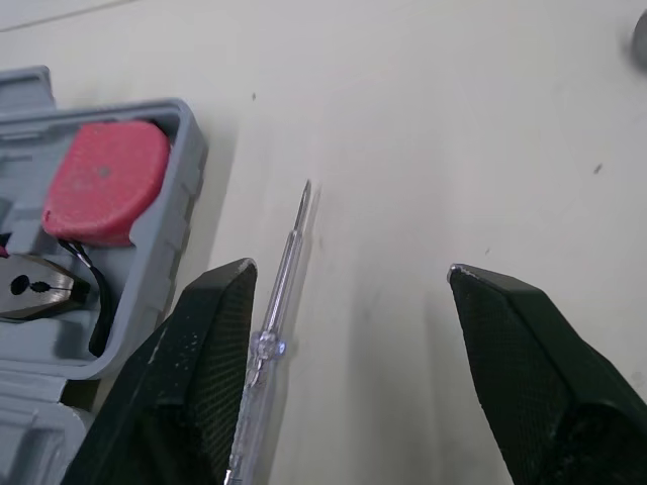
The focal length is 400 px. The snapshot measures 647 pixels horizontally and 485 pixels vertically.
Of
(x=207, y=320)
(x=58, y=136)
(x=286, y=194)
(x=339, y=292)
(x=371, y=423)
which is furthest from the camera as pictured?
(x=58, y=136)

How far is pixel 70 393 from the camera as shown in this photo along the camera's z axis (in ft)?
0.444

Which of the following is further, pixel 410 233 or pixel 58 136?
pixel 58 136

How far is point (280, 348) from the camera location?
0.137 meters

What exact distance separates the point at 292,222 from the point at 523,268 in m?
0.085

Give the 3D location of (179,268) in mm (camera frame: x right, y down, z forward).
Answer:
(-59, 9, 160)

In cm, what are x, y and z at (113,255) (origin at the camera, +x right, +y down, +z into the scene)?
(-8.9, 0.3, 16.7)

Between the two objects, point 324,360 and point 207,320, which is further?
point 324,360

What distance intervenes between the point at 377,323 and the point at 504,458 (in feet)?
0.205

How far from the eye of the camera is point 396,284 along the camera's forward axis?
0.137 meters

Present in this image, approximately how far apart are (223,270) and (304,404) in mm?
60

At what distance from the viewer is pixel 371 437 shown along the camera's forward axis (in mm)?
119

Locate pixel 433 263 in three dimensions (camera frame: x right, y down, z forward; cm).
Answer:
(3.8, 0.6, 13.7)

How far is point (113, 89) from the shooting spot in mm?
224

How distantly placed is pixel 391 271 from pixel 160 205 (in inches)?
3.74

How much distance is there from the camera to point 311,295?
0.468 ft

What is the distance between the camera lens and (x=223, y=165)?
17.9cm

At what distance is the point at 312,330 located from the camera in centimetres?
13.7

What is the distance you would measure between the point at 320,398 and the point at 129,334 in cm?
7.1

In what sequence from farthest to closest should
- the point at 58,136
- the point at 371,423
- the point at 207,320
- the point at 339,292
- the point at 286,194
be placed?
the point at 58,136 > the point at 286,194 > the point at 339,292 > the point at 371,423 > the point at 207,320

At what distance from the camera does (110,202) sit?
0.161 metres

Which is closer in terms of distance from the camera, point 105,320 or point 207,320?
point 207,320
